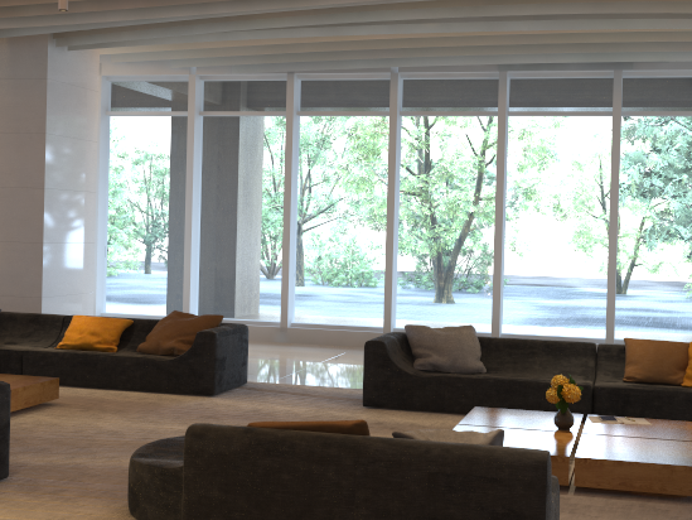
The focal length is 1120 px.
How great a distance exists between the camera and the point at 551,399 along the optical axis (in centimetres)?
738

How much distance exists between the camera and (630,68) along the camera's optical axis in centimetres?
1336

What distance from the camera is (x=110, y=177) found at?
15.4 metres

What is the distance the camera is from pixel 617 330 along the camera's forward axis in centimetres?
1372

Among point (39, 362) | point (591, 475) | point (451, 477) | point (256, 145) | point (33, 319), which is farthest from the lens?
point (256, 145)

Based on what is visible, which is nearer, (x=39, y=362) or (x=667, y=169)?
(x=39, y=362)

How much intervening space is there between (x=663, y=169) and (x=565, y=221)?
1.32 metres

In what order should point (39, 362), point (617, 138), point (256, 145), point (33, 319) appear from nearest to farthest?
point (39, 362) → point (33, 319) → point (617, 138) → point (256, 145)

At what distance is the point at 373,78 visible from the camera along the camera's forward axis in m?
14.4

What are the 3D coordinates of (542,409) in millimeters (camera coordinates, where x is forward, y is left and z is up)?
(9004, -1578, -1198)

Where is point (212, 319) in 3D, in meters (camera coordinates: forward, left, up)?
(10.40, 1.24, -0.56)

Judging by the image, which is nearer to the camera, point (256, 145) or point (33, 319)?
point (33, 319)

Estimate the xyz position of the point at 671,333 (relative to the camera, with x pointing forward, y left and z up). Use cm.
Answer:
(1355, -393, -89)

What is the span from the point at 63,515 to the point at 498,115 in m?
9.28

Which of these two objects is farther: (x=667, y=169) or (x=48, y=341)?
(x=667, y=169)

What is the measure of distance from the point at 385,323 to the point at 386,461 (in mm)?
9318

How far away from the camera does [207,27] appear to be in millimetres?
11561

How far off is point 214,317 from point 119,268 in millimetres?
5358

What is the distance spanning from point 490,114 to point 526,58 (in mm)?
1093

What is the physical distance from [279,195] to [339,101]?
57.7 inches

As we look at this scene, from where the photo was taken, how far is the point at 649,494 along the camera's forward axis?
259 inches

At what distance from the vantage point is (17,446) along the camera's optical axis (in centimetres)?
742

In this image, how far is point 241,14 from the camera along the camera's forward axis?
10508 millimetres
